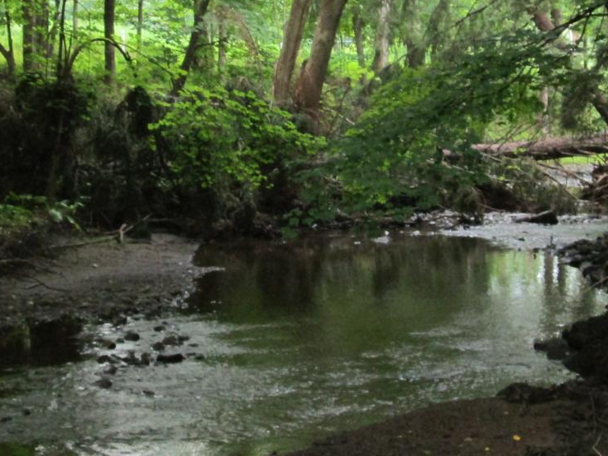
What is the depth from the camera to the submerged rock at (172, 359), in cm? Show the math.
Opposite edges: (155, 359), (185, 357)
Actual span across the line of sight ~ 35.6 cm
Span in the image = sqrt((185 - 155)**2 + (359 - 357)**2) = 30 px
Focal length ~ 930 px
Distance = focal length * actual span / span in the image = 930 * 35.6 / 30 = 1103.6 cm
